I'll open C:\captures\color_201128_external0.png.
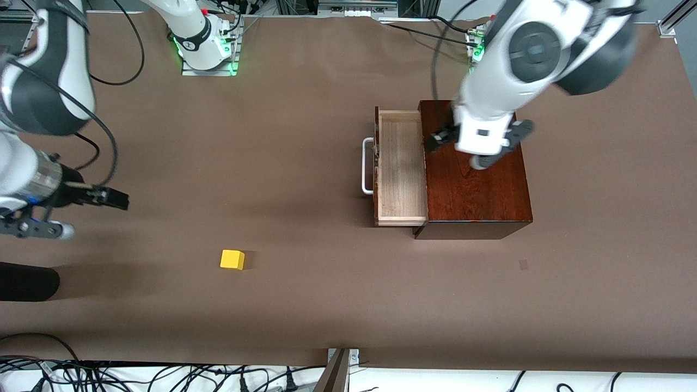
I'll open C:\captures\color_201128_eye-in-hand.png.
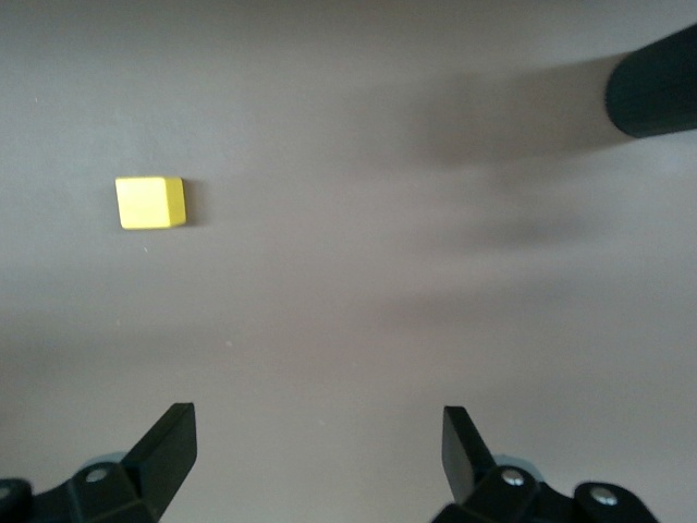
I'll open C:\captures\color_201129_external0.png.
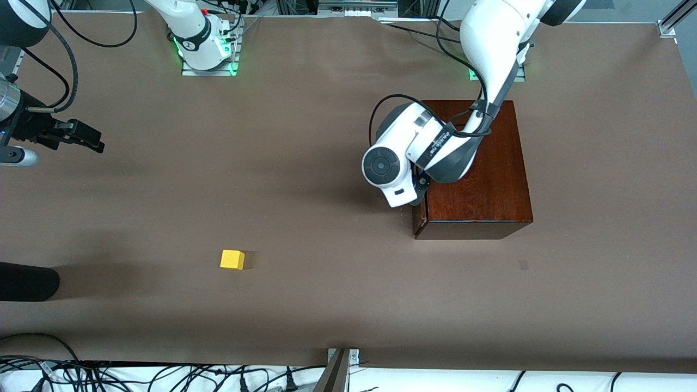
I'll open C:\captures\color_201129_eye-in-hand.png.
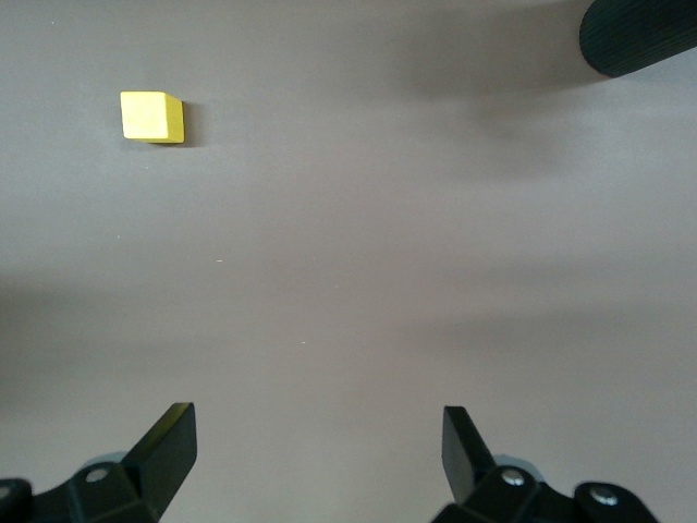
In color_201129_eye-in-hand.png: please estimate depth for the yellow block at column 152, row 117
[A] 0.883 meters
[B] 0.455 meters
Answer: [B]
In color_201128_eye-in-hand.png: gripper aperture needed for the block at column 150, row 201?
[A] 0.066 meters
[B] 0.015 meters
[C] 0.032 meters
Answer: [A]
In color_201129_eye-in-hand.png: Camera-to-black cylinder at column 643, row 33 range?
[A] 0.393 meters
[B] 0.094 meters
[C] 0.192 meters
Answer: [A]
